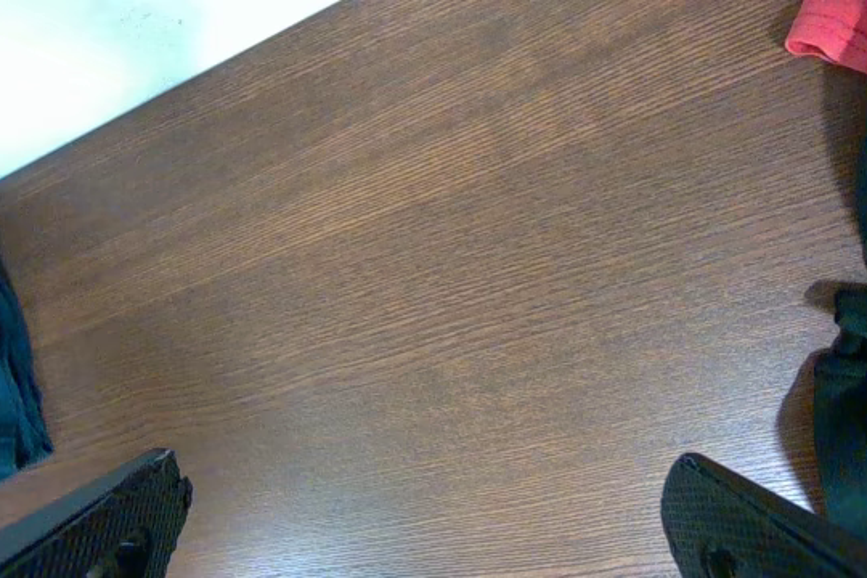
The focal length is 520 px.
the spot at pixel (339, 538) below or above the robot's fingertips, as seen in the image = below
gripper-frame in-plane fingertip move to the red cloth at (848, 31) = right 21.7 cm and up 8.1 cm
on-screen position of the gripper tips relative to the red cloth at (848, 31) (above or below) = below
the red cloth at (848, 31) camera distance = 26.6 cm
